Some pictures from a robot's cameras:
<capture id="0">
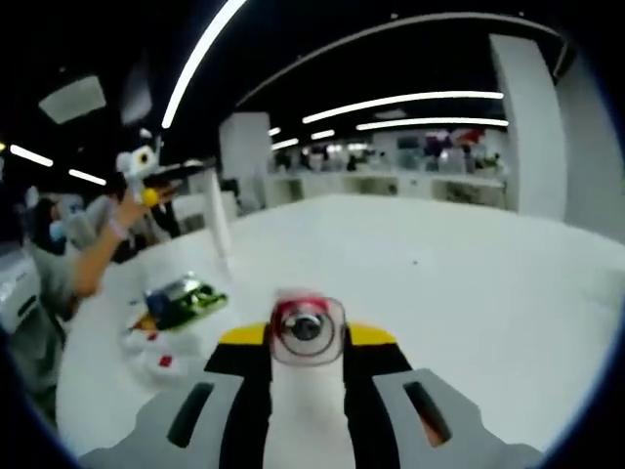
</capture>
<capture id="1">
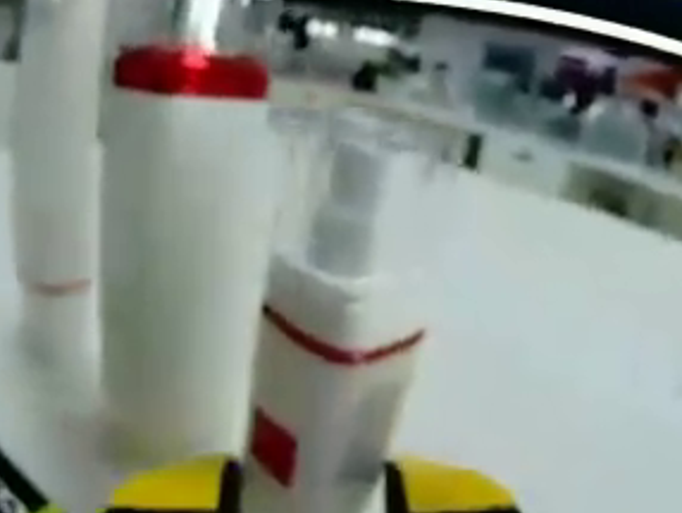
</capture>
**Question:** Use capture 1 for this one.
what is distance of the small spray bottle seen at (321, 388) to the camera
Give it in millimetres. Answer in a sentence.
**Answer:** In camera coordinates, the small spray bottle seen at (321, 388) has a depth of 98 millimetres.

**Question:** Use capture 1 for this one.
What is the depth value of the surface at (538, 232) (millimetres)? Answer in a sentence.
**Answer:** The estimated depth of the surface at (538, 232) from the camera is 553 millimetres.

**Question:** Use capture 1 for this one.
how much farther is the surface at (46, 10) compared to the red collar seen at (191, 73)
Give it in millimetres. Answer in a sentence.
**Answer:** From the viewpoint, the surface at (46, 10) is farther than the red collar seen at (191, 73) by approximately 34 millimetres.

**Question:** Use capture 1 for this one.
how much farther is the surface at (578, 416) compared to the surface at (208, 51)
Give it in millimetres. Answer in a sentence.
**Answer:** The surface at (578, 416) is farther from the camera than the surface at (208, 51) by 100 millimetres.

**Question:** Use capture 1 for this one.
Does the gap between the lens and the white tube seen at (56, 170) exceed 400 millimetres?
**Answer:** no

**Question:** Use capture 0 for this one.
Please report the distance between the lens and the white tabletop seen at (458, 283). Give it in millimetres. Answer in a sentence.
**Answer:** Along the camera's viewing axis, the white tabletop seen at (458, 283) is 240 millimetres out.

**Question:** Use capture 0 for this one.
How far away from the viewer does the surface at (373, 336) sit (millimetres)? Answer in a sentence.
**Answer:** The surface at (373, 336) lies at roughly 88 millimetres from the camera.

